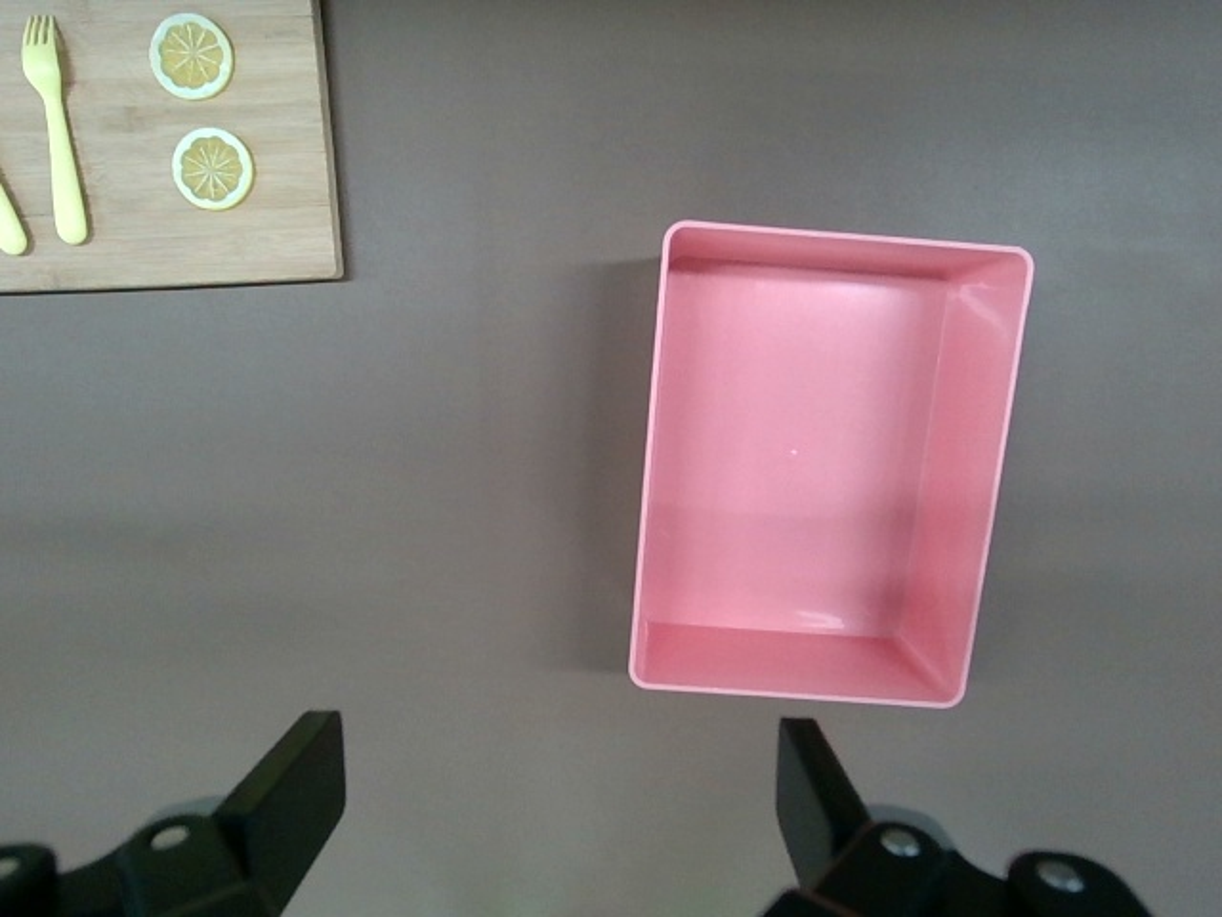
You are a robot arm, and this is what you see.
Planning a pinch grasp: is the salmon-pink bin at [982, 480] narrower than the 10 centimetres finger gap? no
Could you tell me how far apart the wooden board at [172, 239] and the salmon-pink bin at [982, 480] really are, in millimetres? 625 millimetres
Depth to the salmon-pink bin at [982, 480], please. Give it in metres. 0.511 metres
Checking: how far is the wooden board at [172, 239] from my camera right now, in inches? 22.2 inches
